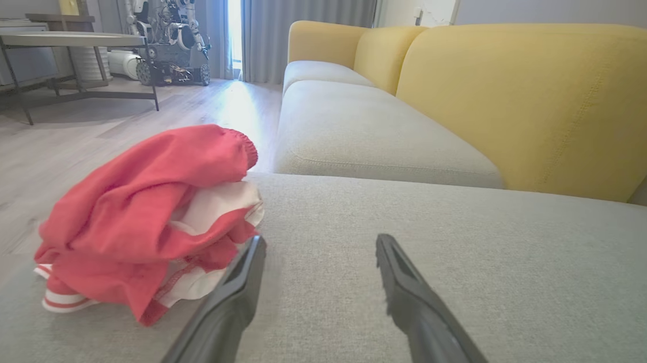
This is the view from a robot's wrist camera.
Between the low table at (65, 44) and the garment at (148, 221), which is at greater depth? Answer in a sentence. The low table is farther.
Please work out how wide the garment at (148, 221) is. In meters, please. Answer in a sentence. It measures about 0.156 m.
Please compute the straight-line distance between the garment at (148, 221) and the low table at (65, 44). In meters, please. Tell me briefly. Estimated: 2.070 m.
